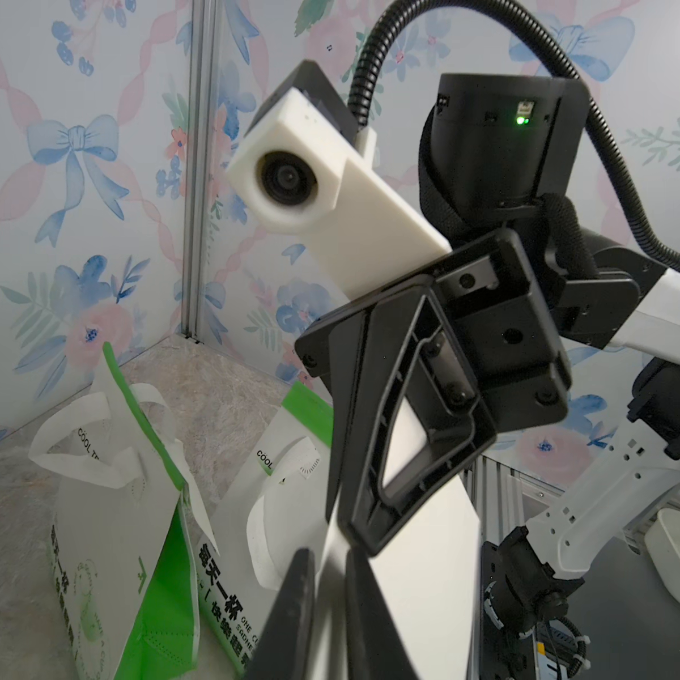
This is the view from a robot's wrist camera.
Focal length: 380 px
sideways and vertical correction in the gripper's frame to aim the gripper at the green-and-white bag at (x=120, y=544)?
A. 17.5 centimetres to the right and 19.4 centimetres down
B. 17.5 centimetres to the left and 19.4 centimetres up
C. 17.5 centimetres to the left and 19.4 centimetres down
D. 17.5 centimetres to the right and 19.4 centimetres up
C

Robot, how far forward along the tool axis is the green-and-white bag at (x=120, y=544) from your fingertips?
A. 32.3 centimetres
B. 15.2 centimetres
B

